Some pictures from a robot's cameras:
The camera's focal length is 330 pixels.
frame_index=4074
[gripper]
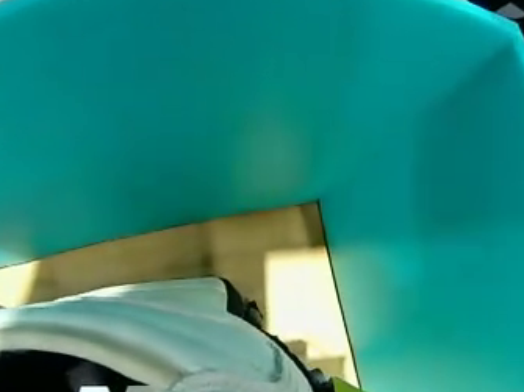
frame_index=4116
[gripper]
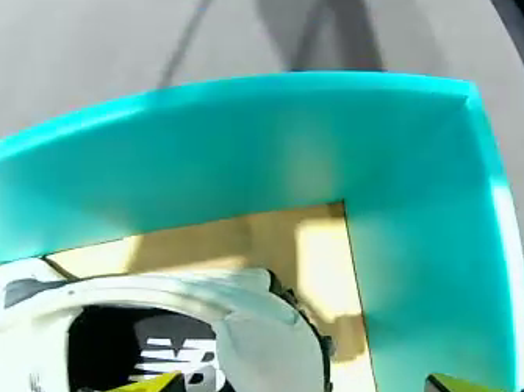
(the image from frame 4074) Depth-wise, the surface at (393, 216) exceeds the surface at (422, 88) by 3.7 cm.
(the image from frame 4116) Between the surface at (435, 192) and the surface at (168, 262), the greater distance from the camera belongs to the surface at (168, 262).
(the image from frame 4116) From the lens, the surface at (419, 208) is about 12.3 cm away.
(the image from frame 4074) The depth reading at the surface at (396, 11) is 5.0 cm.
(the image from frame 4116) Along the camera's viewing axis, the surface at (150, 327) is 14.7 cm out.
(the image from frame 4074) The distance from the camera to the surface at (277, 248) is 16.6 cm.
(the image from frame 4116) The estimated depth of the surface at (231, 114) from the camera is 8.6 cm.
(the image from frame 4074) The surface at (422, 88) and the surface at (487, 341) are 7.3 cm apart.
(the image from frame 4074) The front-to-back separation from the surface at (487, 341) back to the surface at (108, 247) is 8.1 cm.
